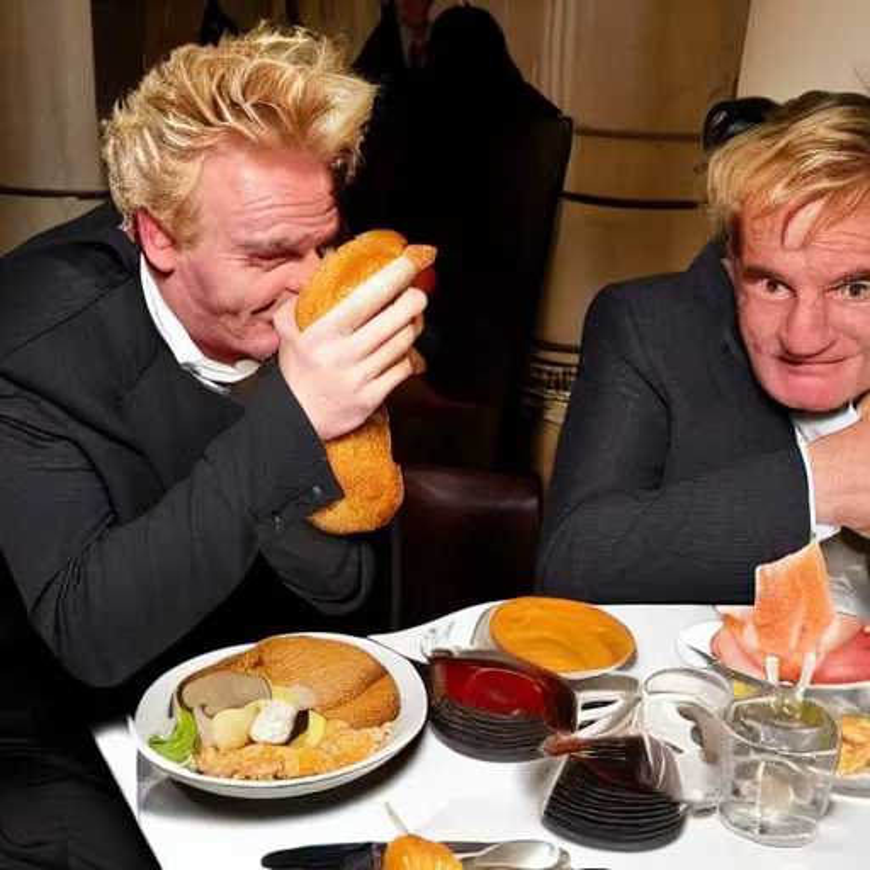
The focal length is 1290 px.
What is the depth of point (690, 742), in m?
1.186
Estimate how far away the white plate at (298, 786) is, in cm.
122.9
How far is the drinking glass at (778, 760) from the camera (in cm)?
116.6
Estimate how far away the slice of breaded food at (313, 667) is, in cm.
128.5
